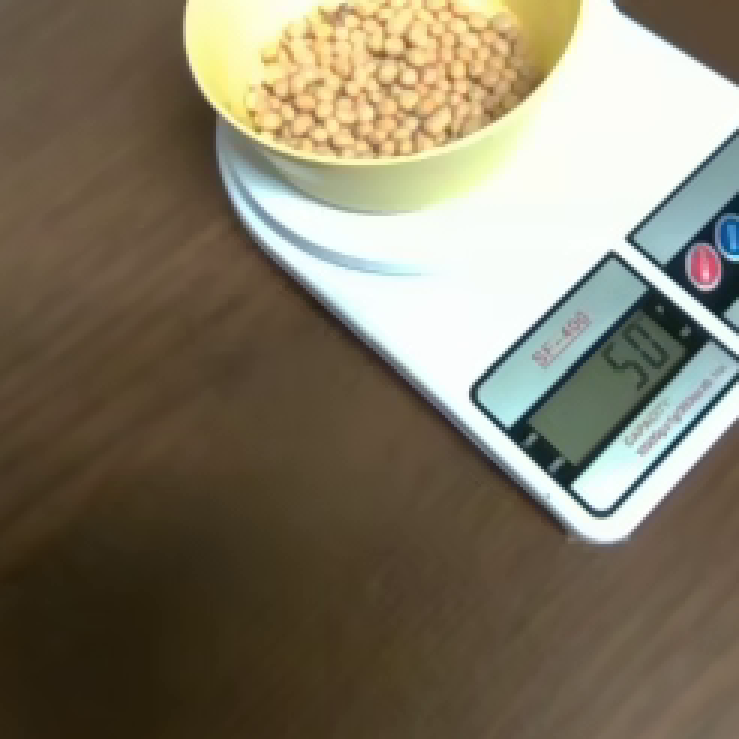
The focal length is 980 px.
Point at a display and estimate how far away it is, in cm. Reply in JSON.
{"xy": [635, 358], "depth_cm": 29.6}
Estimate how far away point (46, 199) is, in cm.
37.2
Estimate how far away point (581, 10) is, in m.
0.27
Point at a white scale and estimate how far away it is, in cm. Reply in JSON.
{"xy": [590, 304], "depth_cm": 30.3}
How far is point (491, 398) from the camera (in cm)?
29.4
